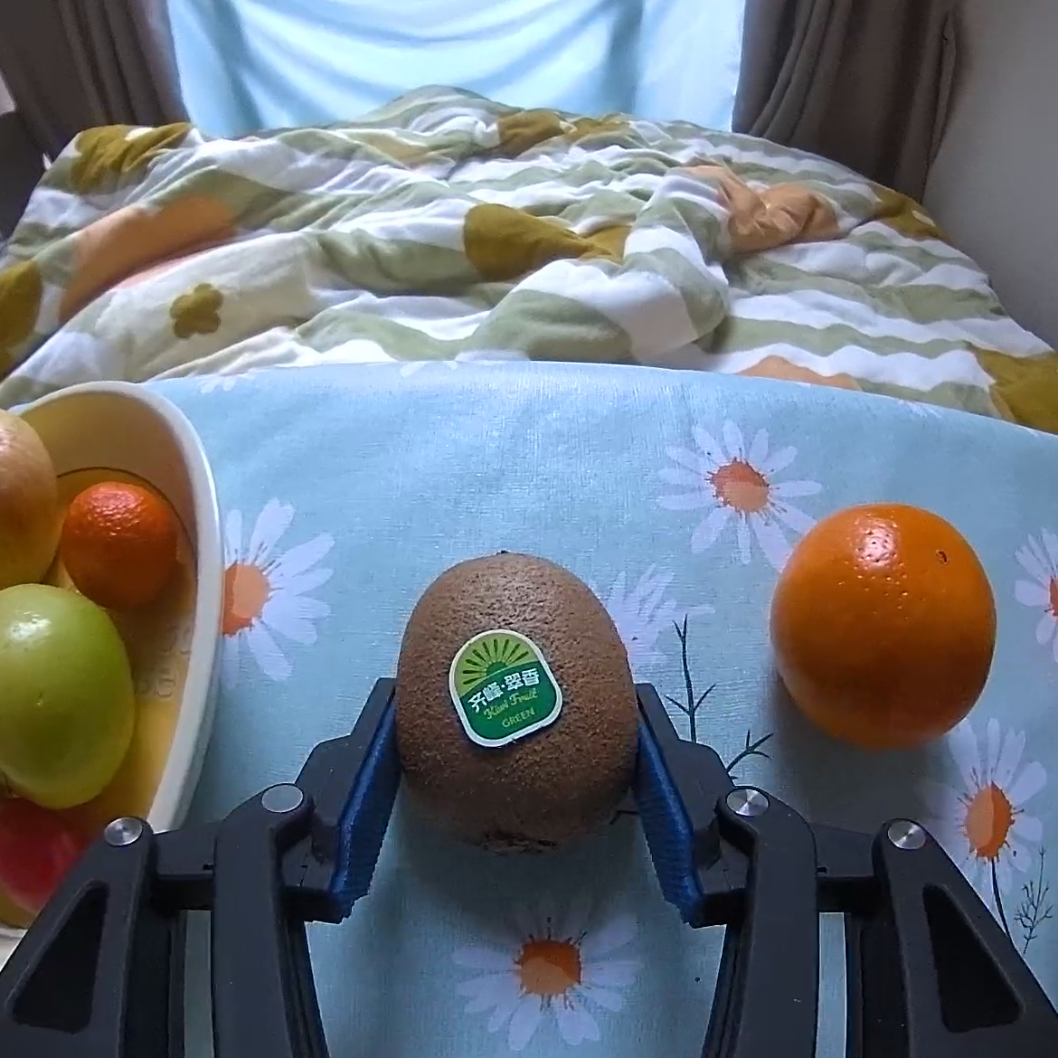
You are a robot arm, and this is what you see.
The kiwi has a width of 5 centimetres.
